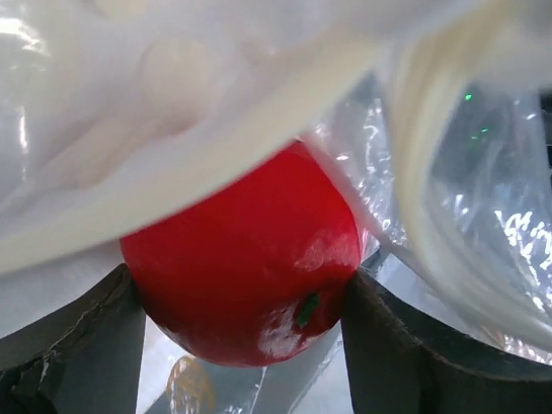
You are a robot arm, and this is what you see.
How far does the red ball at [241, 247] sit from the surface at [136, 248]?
3.0 cm
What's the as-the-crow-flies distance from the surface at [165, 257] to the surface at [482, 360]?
7.5 cm
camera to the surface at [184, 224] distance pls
11.0 cm
